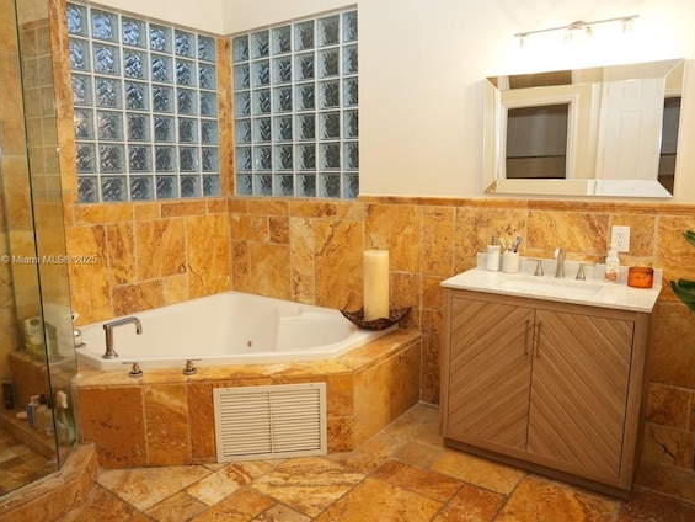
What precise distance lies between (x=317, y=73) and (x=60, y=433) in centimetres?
233

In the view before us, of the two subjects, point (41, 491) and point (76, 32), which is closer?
point (41, 491)

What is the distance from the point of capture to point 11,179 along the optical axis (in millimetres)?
2215

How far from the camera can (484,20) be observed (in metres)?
2.66

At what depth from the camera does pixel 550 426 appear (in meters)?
2.27

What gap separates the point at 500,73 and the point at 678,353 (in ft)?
4.84

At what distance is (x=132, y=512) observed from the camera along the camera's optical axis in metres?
2.12

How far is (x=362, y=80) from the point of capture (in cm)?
310

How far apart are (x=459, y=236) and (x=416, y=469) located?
115cm

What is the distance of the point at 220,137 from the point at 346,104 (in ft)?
3.21

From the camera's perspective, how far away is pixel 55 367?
7.50 feet

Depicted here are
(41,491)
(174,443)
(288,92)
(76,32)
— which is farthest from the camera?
(288,92)

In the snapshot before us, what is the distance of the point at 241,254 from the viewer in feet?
12.4

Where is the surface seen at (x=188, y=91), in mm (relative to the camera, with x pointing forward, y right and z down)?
(3494, -1004, -1070)

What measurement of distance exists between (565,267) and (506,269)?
26 cm

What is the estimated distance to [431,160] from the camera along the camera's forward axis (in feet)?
9.60

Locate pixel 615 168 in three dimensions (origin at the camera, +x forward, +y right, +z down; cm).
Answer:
(240, 115, -40)

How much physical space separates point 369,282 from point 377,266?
3.9 inches

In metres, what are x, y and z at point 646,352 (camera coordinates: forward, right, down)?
(2.04, 1.09, 0.34)

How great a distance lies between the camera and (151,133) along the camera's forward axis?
3307mm

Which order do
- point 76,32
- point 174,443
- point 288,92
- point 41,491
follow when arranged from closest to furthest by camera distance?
1. point 41,491
2. point 174,443
3. point 76,32
4. point 288,92

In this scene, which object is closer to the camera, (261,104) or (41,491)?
(41,491)

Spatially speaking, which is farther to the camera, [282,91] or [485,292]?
[282,91]
